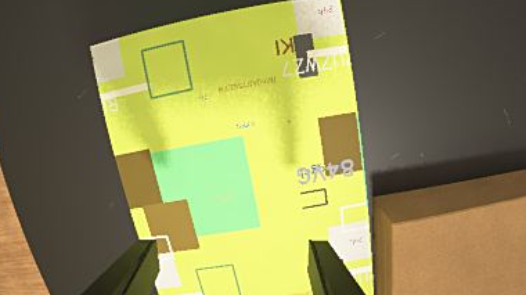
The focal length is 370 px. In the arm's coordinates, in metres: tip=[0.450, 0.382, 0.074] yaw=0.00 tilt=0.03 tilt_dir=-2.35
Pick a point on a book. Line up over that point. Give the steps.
Book: pixel (240, 161)
Where the gripper would land: (241, 198)
Error right in the image ≈ 0.000 m
Error up in the image ≈ 0.019 m
Image right, in the arm's axes = (cos(yaw), sin(yaw)) = (cos(0.00), sin(0.00)) = (1.000, 0.000)
Image up, in the arm's axes = (-sin(yaw), cos(yaw)) = (0.000, 1.000)
Move = error right × image right + error up × image up = 0.000 × (1.000, 0.000) + 0.019 × (0.000, 1.000) = (0.000, 0.019) m
Target = tip + move = (0.450, 0.382) + (0.000, 0.019) = (0.450, 0.401) m
Distance to move = √(0.000² + 0.019²) = 0.019 m
Lined up to begin with (within 0.02 m)? 0.019 < 0.02, so yes
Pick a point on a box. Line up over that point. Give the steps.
Box: pixel (475, 270)
Where the gripper would land: (241, 198)
Error right in the image ≈ 0.126 m
Error up in the image ≈ -0.035 m
Image right, in the arm's axes = (cos(yaw), sin(yaw)) = (cos(0.00), sin(0.00)) = (1.000, 0.000)
Image up, in the arm's axes = (-sin(yaw), cos(yaw)) = (0.000, 1.000)
Move = error right × image right + error up × image up = 0.126 × (1.000, 0.000) + (-0.035) × (0.000, 1.000) = (0.126, -0.035) m
Target = tip + move = (0.450, 0.382) + (0.126, -0.035) = (0.576, 0.347) m
Distance to move = √(0.126² + (-0.035)²) = 0.131 m
Lined up to begin with (within 0.02 m)? 0.131 ≥ 0.02, so no
